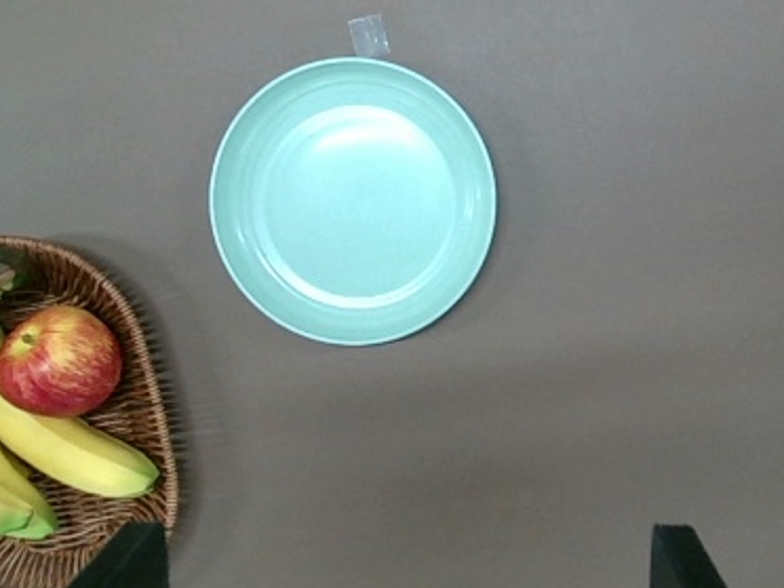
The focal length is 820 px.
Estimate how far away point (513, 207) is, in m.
0.58
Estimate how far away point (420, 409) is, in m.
0.59
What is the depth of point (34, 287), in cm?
58.3
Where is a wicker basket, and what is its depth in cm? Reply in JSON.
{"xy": [9, 576], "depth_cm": 60.2}
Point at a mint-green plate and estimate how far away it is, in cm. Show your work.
Position in the image: (353, 186)
Endpoints: (224, 137), (481, 265)
Apparent size = sqrt((481 - 224)^2 + (265 - 137)^2) = 287 px
Physical size: about 19.9 cm
Depth = focal length * physical size / apparent size = 820 * 19.9 / 287 = 56.9 cm
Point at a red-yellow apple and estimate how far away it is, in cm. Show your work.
Position in the image: (57, 365)
Endpoints: (57, 306), (57, 416)
Apparent size = 416 - 306 = 110 px
Physical size: about 7.3 cm
Depth = focal length * physical size / apparent size = 820 * 7.3 / 110 = 54.4 cm
